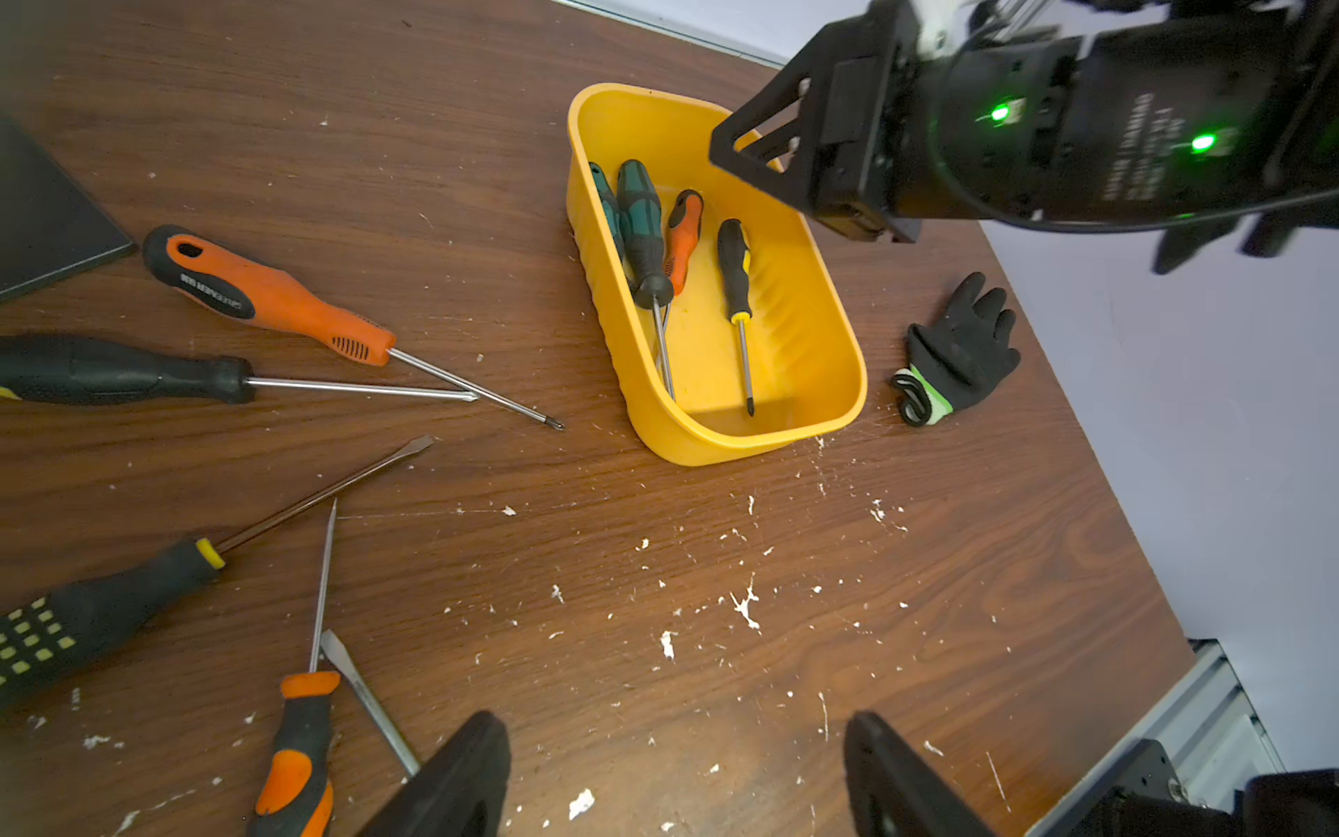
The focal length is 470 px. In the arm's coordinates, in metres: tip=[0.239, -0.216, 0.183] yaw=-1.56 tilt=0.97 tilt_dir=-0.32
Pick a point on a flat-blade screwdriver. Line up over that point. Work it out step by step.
Flat-blade screwdriver: at (114, 608)
Spot straight below the gripper: (530, 697)
Error right in the picture ≈ -0.157 m
Error up in the picture ≈ 0.031 m
Picture right, in the arm's axes = (cos(yaw), sin(yaw)) = (cos(-1.56), sin(-1.56)) = (0.011, -1.000)
Picture up, in the arm's axes = (-sin(yaw), cos(yaw)) = (1.000, 0.011)
Move = error right × picture right + error up × picture up = -0.157 × (0.011, -1.000) + 0.031 × (1.000, 0.011) = (0.029, 0.157) m
New position = tip + move = (0.239, -0.216) + (0.029, 0.157) = (0.268, -0.059) m
Length of the move = √(0.029² + 0.157²) = 0.160 m
Already lined up (within 0.02 m)? 0.160 ≥ 0.02, so no
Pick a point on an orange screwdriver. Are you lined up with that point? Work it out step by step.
Orange screwdriver: at (230, 283)
Spot straight below the gripper: (530, 697)
Error right in the picture ≈ -0.158 m
Error up in the picture ≈ 0.165 m
Picture right, in the arm's axes = (cos(yaw), sin(yaw)) = (cos(-1.56), sin(-1.56)) = (0.011, -1.000)
Picture up, in the arm's axes = (-sin(yaw), cos(yaw)) = (1.000, 0.011)
Move = error right × picture right + error up × picture up = -0.158 × (0.011, -1.000) + 0.165 × (1.000, 0.011) = (0.163, 0.160) m
New position = tip + move = (0.239, -0.216) + (0.163, 0.160) = (0.402, -0.056) m
Length of the move = √(0.163² + 0.160²) = 0.228 m
Lined up (within 0.02 m)? 0.228 ≥ 0.02, so no
